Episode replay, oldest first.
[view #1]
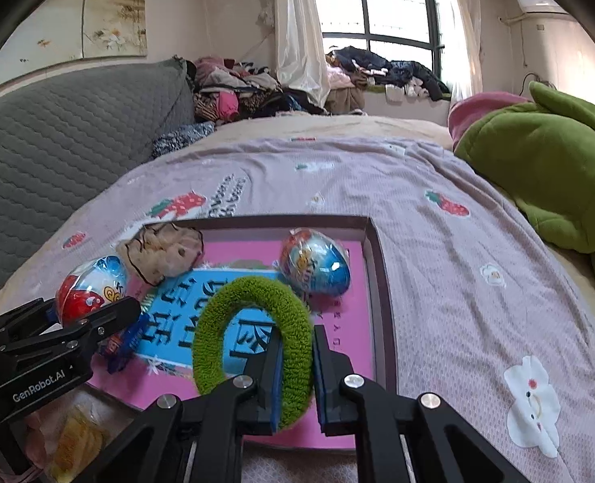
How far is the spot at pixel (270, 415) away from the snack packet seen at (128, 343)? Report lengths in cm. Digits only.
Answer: 18.6
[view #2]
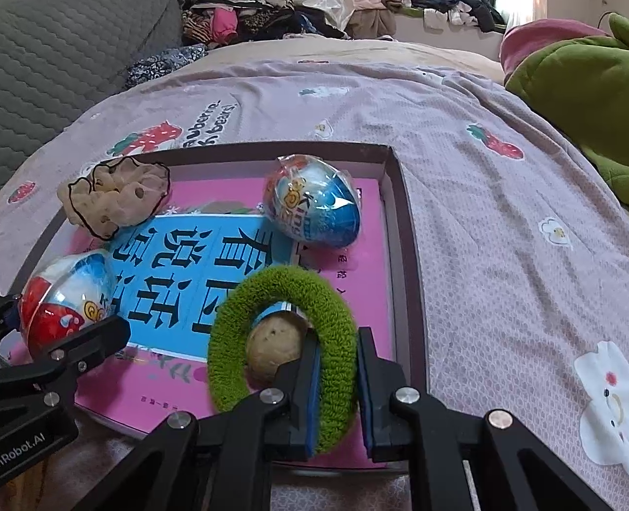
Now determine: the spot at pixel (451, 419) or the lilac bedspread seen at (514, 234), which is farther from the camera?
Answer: lilac bedspread seen at (514, 234)
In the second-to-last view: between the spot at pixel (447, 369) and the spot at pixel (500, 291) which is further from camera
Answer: spot at pixel (500, 291)
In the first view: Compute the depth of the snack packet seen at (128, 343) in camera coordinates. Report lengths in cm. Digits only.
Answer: 17.2
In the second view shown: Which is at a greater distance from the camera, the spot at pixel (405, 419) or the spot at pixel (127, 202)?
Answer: spot at pixel (127, 202)
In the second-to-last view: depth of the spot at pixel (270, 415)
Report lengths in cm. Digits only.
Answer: 6.2
